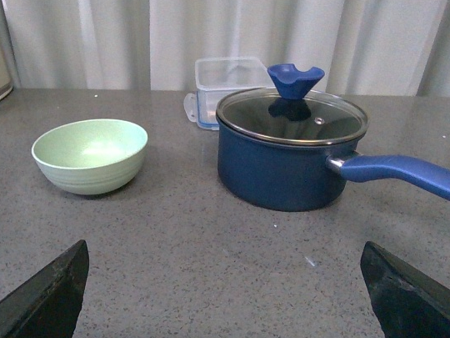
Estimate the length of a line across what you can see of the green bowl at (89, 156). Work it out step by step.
Actual span: about 12.2 cm
Edges: (32, 156), (144, 156)
Apparent span = 144 - 32 = 112 px
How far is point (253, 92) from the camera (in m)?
0.433
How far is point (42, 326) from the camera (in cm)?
7.5
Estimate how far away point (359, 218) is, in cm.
35.4
